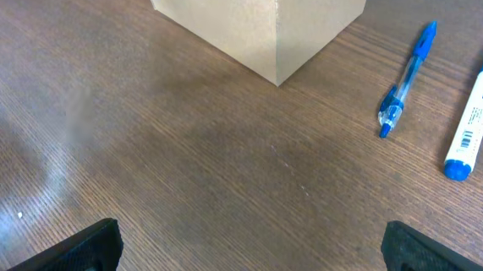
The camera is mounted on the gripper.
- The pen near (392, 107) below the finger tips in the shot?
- No.
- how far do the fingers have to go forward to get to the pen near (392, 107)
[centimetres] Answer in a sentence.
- For the fingertips to be even with the pen near (392, 107), the arm must advance 13.0 cm.
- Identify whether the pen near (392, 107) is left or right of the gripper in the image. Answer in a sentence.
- With the gripper as reference, the pen near (392, 107) sits to the right.
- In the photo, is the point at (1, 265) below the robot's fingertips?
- Yes.
